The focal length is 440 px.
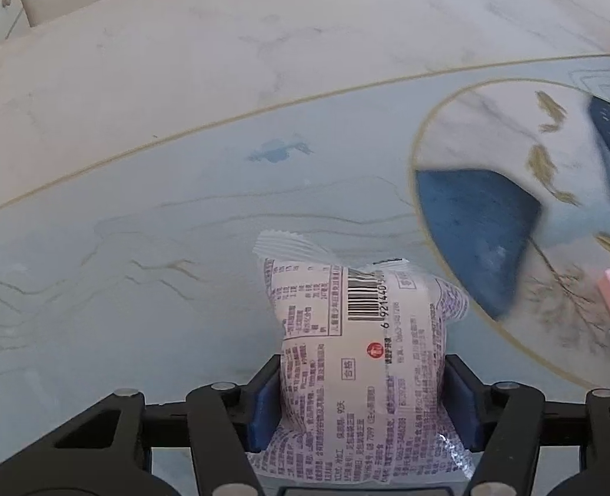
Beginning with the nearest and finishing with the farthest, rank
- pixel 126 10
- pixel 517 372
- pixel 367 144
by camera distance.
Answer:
pixel 517 372 < pixel 367 144 < pixel 126 10

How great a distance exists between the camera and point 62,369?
17.4 centimetres

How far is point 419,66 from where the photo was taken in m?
0.297

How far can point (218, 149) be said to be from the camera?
0.249 meters

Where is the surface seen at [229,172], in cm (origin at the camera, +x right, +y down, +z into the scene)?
(-4.2, -4.1, 23.8)

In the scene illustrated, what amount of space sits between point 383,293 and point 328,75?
0.208 meters

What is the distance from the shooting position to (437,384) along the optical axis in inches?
4.71

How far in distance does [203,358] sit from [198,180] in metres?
0.102

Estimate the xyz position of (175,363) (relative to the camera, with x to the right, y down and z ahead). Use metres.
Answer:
(-0.055, 0.047, 0.175)

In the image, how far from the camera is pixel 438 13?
35.4cm

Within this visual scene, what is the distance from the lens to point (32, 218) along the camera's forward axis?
0.228m

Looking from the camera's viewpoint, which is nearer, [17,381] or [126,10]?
[17,381]

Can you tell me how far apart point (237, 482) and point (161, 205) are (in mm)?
185

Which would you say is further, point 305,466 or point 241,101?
point 241,101

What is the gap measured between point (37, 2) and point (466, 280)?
3.836 ft

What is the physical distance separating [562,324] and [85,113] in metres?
0.327

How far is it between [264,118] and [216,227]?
0.086m

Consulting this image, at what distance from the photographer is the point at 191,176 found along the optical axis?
23.7cm

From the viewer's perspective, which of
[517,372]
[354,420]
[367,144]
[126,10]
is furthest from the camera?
[126,10]

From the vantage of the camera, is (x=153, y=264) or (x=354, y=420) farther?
(x=153, y=264)

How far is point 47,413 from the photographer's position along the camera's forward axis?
0.530 feet

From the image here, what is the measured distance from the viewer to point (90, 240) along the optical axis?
216 millimetres

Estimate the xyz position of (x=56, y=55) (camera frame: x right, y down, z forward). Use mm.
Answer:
(-247, -184, 350)
